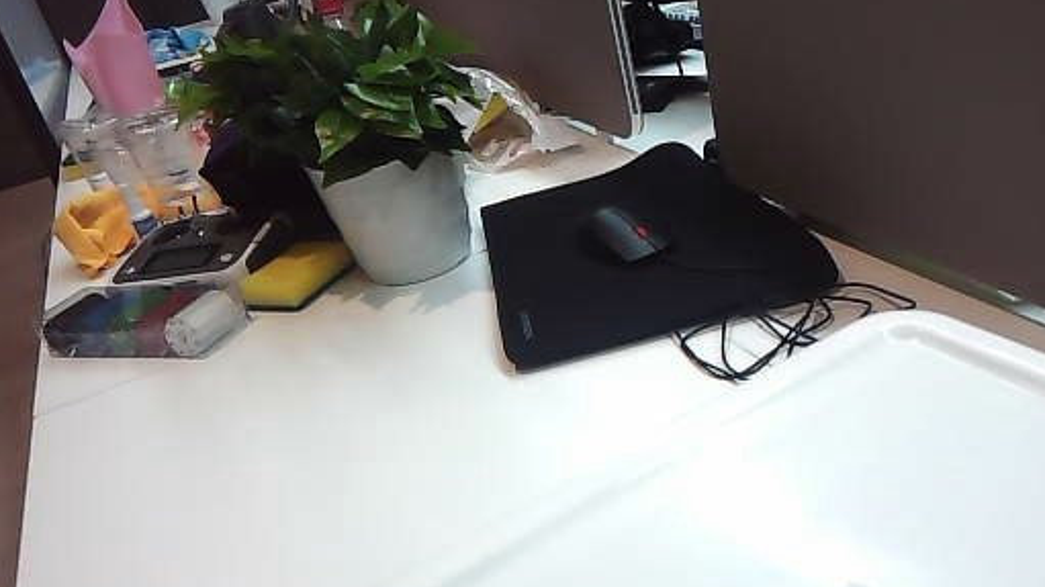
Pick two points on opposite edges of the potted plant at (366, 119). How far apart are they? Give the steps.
Actual size ~ 18.5 cm
Edge pixels: (313, 181), (443, 31)
Size in the image = sqrt((443 - 313)**2 + (181 - 31)**2) = 198 px
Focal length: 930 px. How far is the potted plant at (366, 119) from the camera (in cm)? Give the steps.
Distance = focal length * actual size / size in the image = 930 * 18.5 / 198 = 86.9 cm
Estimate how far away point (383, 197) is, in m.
0.879
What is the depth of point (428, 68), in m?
0.836
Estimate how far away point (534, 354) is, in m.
0.750
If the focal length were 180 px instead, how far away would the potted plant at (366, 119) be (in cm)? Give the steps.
Distance = focal length * actual size / size in the image = 180 * 18.5 / 198 = 16.8 cm
